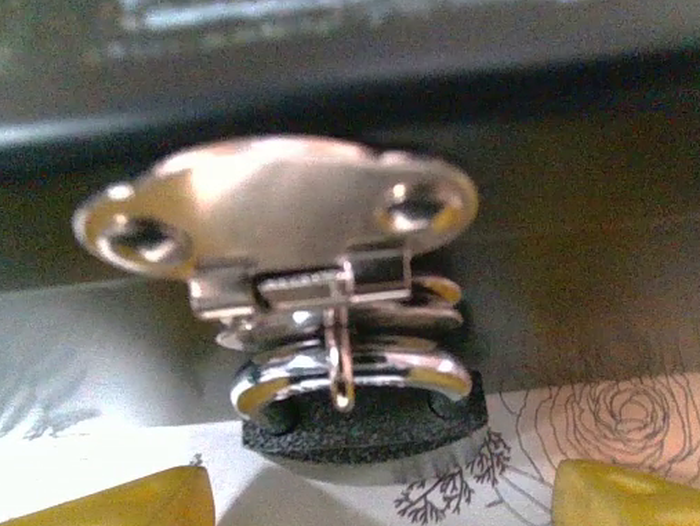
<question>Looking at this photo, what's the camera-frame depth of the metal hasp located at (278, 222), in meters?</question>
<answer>0.048 m</answer>
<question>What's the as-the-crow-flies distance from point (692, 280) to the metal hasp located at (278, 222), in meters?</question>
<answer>0.053 m</answer>
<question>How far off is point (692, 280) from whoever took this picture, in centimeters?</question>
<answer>6.5 cm</answer>
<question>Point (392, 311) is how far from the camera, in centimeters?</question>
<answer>6.5 cm</answer>
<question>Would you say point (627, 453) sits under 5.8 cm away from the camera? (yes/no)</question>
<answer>no</answer>
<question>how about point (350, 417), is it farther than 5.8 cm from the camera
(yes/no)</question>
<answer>yes</answer>
